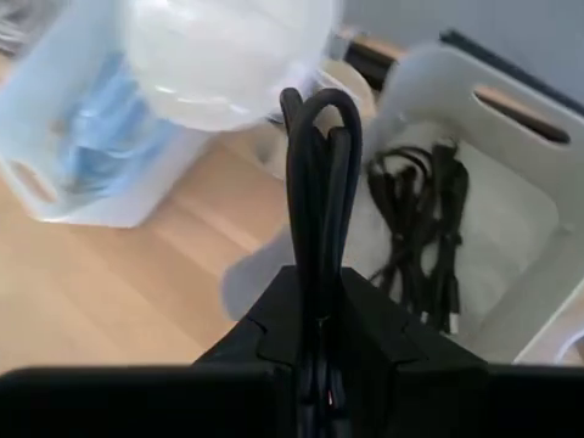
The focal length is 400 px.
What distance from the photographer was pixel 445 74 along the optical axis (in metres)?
0.230

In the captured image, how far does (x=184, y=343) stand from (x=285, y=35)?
9.72 inches

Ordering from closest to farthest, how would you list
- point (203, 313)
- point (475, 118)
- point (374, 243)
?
1. point (475, 118)
2. point (374, 243)
3. point (203, 313)

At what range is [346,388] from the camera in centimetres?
8.8

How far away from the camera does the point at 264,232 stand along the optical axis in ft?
1.019

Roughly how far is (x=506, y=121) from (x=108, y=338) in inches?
13.14

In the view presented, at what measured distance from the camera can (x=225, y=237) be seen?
0.318 meters

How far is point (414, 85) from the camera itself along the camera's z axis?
243 millimetres

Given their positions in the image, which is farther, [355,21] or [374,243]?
[355,21]

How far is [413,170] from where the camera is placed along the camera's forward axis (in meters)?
0.276

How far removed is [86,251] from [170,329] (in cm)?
11.1

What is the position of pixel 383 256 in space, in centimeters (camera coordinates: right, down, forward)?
(6.5, 2.6, 28.1)

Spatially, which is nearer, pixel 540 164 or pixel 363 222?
pixel 540 164

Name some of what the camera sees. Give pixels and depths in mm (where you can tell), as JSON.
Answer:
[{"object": "white bin", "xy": [576, 183], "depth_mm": 226}, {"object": "black cable", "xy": [313, 183]}]

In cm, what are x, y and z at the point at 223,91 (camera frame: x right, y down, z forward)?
(-2.7, -4.9, 15.2)

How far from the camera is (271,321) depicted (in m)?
0.072

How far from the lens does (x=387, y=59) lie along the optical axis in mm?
295

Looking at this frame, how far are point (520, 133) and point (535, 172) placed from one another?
0.036m
